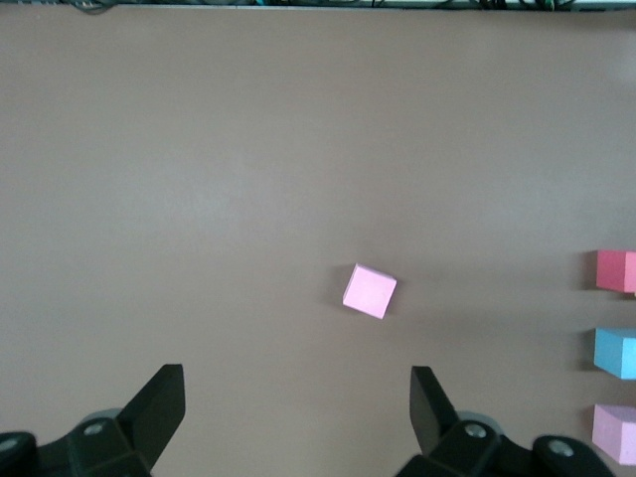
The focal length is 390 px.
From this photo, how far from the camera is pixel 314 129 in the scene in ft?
2.054

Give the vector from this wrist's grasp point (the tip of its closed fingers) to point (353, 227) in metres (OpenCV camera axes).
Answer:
(0.062, -0.088, 0.464)

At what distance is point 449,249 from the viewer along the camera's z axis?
2.048 feet

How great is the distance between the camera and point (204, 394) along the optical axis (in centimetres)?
64.5

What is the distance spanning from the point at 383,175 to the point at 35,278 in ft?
2.004

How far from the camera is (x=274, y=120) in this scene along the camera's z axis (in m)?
0.628

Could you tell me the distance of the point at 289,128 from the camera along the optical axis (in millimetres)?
627

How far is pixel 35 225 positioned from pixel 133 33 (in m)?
0.361

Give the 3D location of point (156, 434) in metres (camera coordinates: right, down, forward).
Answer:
(-0.055, 0.064, 0.127)

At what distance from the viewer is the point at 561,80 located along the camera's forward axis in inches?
24.06

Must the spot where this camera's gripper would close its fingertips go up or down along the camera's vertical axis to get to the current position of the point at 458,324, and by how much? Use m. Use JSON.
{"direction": "down", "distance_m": 0.071}

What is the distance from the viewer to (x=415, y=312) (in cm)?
62.9

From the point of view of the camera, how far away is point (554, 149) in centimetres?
61.5

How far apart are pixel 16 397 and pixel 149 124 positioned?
0.520m

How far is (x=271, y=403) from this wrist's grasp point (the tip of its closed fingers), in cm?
52.6

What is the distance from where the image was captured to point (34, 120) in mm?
641

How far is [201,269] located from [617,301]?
682 mm

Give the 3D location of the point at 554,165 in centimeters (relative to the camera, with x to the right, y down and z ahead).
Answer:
(37.5, -12.5, 61.5)

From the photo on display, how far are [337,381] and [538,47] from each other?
0.631 m

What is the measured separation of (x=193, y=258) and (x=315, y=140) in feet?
0.920

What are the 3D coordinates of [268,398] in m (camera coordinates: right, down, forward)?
(-0.088, 0.261, 0.642)

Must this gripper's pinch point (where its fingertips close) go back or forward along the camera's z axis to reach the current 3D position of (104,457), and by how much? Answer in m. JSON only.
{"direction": "back", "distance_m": 0.072}
